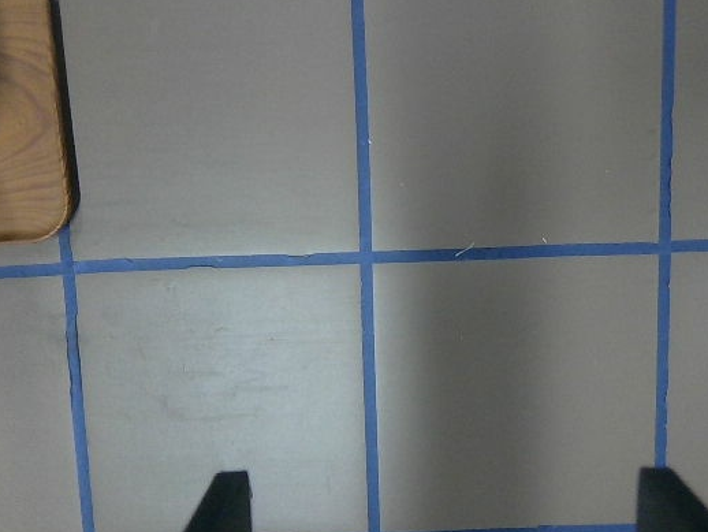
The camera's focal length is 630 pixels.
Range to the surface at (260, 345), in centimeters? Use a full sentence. The distance from the camera to the surface at (260, 345) is 52.5 cm.
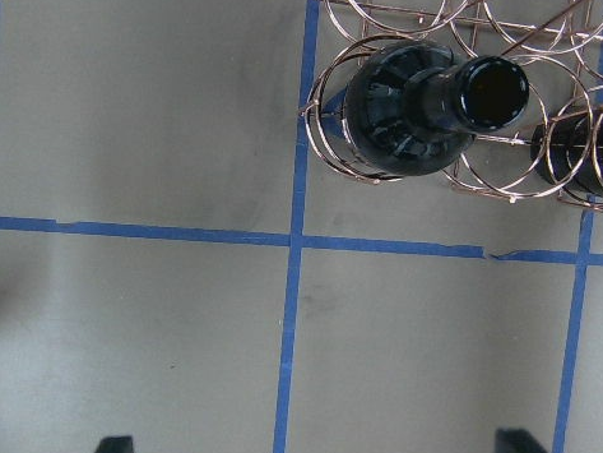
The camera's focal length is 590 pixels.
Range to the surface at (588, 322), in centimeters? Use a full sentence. The distance from the camera to the surface at (588, 322) is 50.3 cm.
